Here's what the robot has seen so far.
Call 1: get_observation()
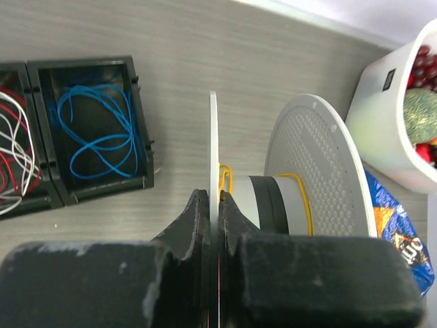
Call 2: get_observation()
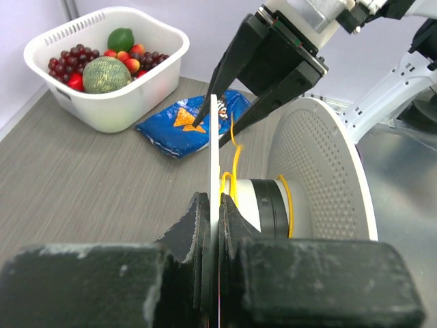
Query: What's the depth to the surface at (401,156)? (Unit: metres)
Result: 0.757 meters.
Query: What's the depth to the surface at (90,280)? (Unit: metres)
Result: 0.032 meters.
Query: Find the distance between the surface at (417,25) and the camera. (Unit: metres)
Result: 0.649 meters.
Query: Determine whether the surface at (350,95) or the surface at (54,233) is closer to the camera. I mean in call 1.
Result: The surface at (54,233).
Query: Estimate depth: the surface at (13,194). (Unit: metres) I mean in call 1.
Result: 0.338 meters.
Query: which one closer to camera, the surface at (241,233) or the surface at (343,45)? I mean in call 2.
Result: The surface at (241,233).
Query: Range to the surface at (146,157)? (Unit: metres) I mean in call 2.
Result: 0.650 meters.
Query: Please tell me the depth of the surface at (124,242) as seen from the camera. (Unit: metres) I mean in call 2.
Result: 0.527 meters.
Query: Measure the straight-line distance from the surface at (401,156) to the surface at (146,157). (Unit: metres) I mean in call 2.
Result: 0.705 meters.
